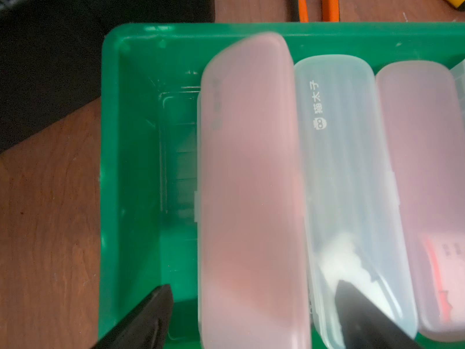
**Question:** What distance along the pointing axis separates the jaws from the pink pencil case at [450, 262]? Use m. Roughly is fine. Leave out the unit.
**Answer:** 0.05

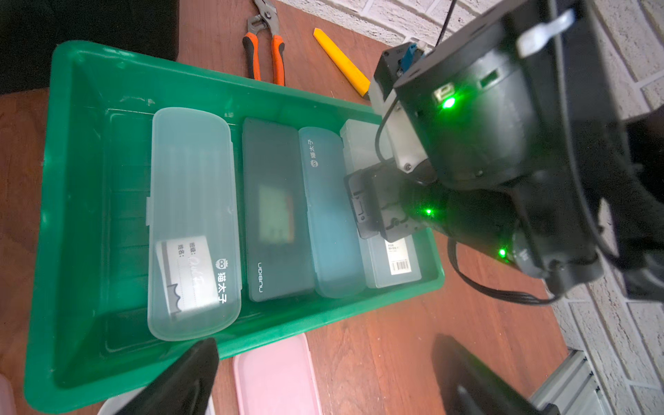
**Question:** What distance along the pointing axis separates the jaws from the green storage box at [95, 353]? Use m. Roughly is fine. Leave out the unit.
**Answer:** 0.05

